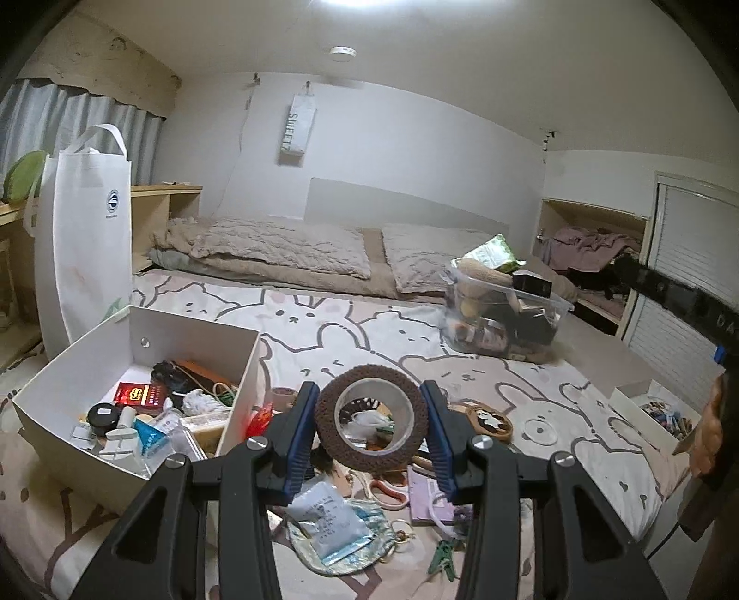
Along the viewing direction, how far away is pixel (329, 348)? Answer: In this image, the depth of pixel (329, 348) is roughly 63.6cm.
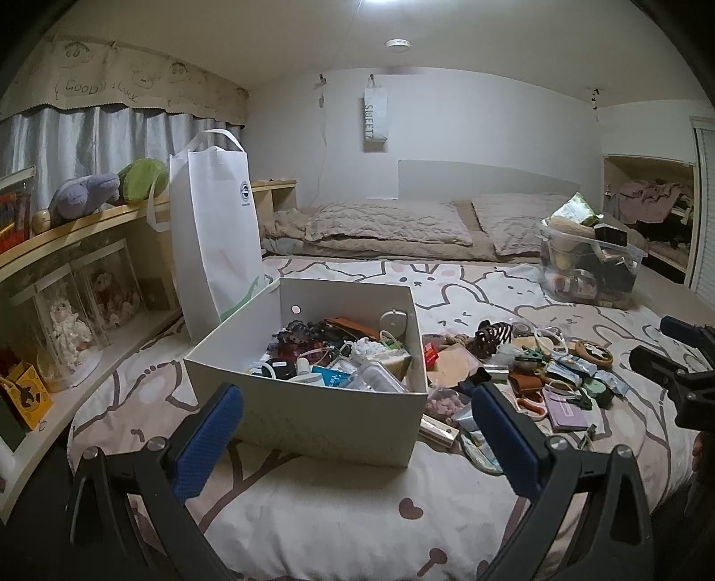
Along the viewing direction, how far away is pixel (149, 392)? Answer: In this image, the depth of pixel (149, 392) is roughly 34.3cm.
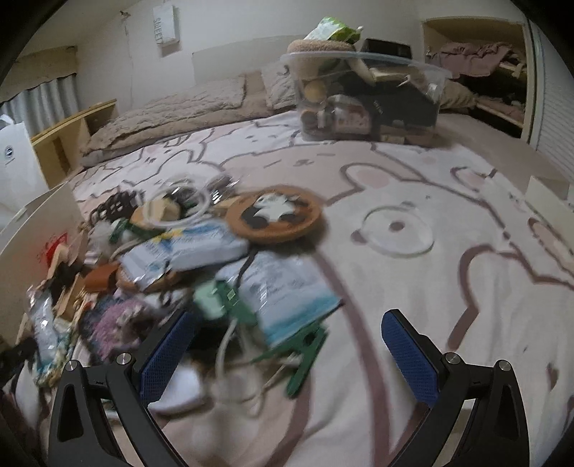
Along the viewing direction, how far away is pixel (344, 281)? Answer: In this image, the depth of pixel (344, 281) is roughly 16.9cm.
